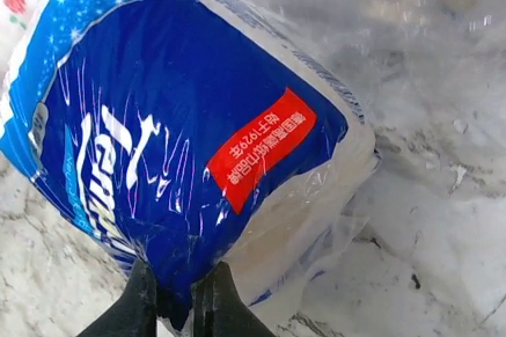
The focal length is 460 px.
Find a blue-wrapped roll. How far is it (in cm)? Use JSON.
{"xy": [181, 153], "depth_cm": 11.3}
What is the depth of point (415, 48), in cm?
19.6
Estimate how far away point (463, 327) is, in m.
0.185
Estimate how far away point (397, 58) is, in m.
0.200
